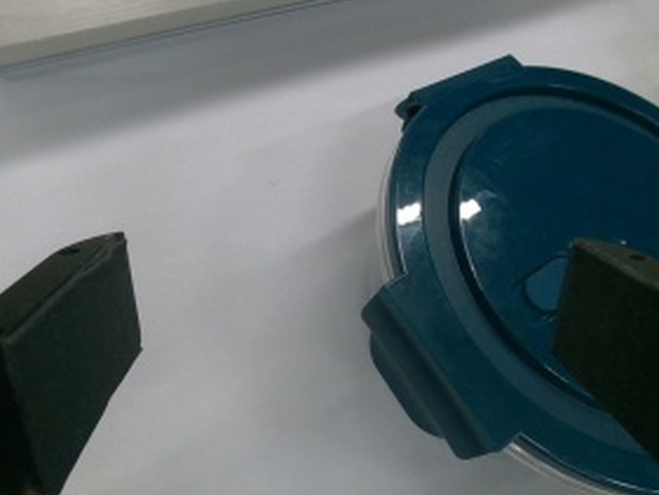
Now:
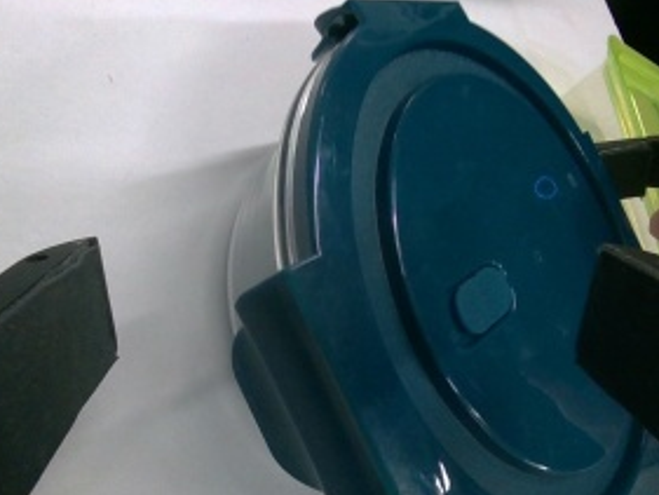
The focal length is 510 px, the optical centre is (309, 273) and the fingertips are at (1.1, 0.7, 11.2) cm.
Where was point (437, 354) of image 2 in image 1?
[512, 329]
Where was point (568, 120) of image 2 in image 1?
[654, 112]
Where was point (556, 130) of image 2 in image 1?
[640, 123]
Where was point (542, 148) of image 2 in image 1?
[618, 147]
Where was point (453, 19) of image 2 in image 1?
[507, 71]
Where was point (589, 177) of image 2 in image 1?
out of view
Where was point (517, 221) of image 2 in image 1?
[589, 214]
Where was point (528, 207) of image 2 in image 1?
[601, 202]
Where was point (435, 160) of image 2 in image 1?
[498, 186]
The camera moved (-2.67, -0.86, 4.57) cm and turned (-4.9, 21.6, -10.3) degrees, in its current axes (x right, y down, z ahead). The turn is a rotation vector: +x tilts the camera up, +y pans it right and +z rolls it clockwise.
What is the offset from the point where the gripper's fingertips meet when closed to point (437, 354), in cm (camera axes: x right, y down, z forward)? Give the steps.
Same point in image 1: (512, 329)
Lens distortion: small
With the camera's turn undone = (512, 329) rotated by (4.9, -21.6, 10.3) degrees = (302, 299)
Shift in x = 302 - 437 = -135 px
Pixels from centre = 302 - 309 = -7 px
Depth = (focal length * move right - pixels from centre * move ahead) / shift = (510 * (-2.67) - (-7) * 4.57) / (-135) = (-1361.7 - (-31.99)) / (-135) = -1329.71 / (-135) = 9.8 cm
Right of the camera = (x - centre x) * depth / focal length = (437 - 309) * 9.8 / 510 = 2.5 cm
Down from the camera = (y - centre y) * depth / focal length = (354 - 273) * 9.8 / 510 = 1.6 cm
From the fingertips = (right, down, depth) - fingertips = (2.5, 1.6, 9.8) - (1.1, 0.7, 11.2) = (1.4, 0.9, -1.4) cm
Between the fingers? yes
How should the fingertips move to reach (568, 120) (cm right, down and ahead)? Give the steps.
Same point in image 1: (654, 112)
Lens distortion: small
With the camera's turn undone = (654, 112) rotated by (4.9, -21.6, 10.3) degrees = (449, 133)
Shift in x = 449 - 568 = -119 px
Pixels from centre = 449 - 309 = 140 px
Depth = (focal length * move right - pixels from centre * move ahead) / shift = (510 * (-2.67) - 140 * 4.57) / (-119) = (-1361.7 - 639.8) / (-119) = -2001.5 / (-119) = 16.8 cm
Right of the camera = (x - centre x) * depth / focal length = (568 - 309) * 16.8 / 510 = 8.5 cm
Down from the camera = (y - centre y) * depth / focal length = (120 - 273) * 16.8 / 510 = -5.0 cm
From the fingertips = (right, down, depth) - fingertips = (8.5, -5.0, 16.8) - (1.1, 0.7, 11.2) = (7.4, -5.7, 5.6) cm
Between the fingers? no
